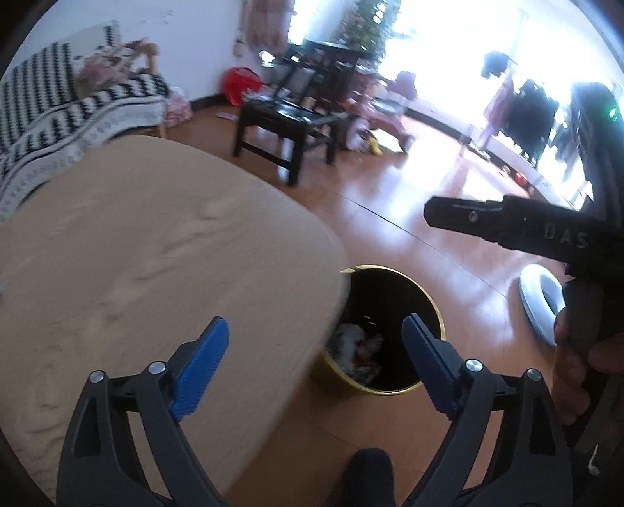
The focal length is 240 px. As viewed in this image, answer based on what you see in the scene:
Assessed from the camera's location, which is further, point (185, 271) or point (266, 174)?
point (266, 174)

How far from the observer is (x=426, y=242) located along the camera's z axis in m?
0.944

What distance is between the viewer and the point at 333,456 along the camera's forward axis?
1.335 feet

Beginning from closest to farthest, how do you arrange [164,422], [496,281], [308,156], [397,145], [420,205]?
[164,422] < [496,281] < [420,205] < [308,156] < [397,145]

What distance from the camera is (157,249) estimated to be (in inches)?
7.06

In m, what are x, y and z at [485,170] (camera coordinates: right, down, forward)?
(1.807, -0.861, 1.917)

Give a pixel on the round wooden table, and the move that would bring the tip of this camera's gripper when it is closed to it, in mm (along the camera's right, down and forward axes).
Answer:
(136, 253), offset (-157, -34, 41)

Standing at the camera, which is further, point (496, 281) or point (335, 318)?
point (496, 281)

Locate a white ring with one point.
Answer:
(540, 300)

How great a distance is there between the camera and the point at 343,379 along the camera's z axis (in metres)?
0.311

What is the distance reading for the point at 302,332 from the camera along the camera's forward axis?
0.521 ft

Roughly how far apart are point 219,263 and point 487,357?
90.3 cm

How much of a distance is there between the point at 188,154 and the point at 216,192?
0.112m

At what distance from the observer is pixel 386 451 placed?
421 millimetres

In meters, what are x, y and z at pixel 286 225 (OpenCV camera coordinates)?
(-0.025, -0.026, 0.223)

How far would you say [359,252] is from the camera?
835 millimetres

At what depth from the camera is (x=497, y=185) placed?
1738mm

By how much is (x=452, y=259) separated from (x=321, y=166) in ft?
2.566

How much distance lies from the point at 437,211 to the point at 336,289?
9.8 cm
